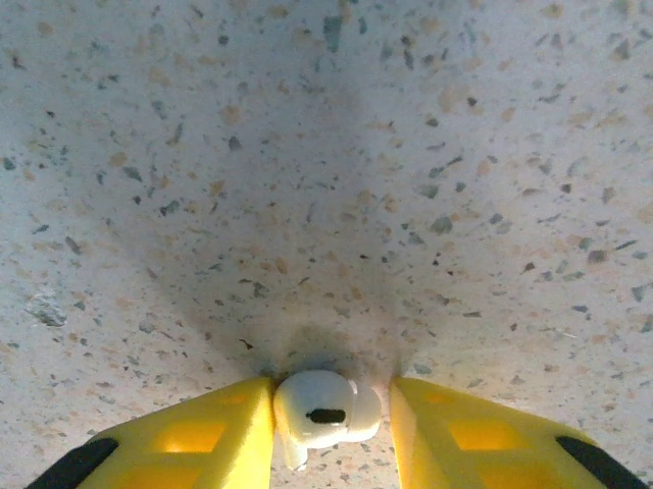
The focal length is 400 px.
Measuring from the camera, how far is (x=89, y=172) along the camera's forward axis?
69 mm

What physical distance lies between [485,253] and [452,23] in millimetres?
38

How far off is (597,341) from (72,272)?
107 millimetres

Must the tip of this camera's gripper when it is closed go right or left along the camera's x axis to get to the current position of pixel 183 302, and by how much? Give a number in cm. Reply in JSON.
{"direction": "left", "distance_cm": 3.1}

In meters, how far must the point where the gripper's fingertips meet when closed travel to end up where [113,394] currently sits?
0.05

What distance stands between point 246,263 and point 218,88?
1.24 inches

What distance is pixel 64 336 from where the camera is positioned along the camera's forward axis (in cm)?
8.8

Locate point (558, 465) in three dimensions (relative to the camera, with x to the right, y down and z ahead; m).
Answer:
(0.032, 0.030, 0.055)

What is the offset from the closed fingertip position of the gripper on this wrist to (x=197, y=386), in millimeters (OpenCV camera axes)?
(-32, -2, 1)

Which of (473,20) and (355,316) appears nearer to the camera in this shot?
(473,20)

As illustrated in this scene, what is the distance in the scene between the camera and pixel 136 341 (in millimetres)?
88

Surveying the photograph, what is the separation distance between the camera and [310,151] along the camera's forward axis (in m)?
0.07

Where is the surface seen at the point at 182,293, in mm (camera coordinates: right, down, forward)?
(-29, 9, 81)

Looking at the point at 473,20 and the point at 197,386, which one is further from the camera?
the point at 197,386

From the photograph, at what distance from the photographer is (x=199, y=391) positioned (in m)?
0.10

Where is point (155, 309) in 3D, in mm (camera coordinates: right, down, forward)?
(-36, 13, 83)

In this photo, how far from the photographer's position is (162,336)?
87mm

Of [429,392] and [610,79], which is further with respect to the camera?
[429,392]

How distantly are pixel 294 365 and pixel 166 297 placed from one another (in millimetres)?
31

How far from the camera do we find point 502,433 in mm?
68

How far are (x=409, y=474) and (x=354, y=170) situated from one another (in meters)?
0.06

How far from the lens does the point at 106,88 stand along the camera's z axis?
61 millimetres

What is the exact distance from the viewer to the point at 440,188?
6.7 centimetres

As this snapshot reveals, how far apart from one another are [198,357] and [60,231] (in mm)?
38
